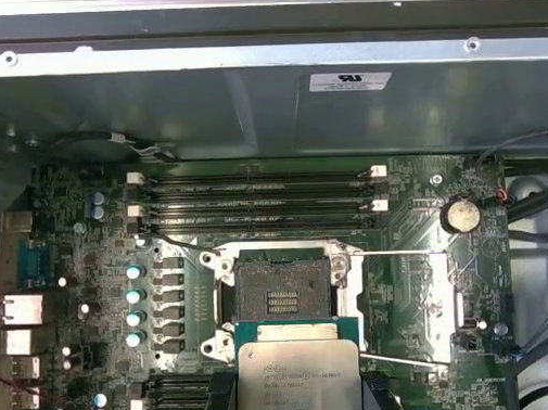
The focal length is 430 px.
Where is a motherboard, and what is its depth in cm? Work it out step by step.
Pixel: (148, 259)
Opposite edges: (5, 305), (510, 294)
Size in the image = sqrt((510 - 5)**2 + (305 - 294)**2) = 505 px
Real size ~ 29.7 cm
Depth = focal length * real size / size in the image = 430 * 29.7 / 505 = 25.3 cm
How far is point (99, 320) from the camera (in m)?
0.270
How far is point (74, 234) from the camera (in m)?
0.274
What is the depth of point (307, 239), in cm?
27.0
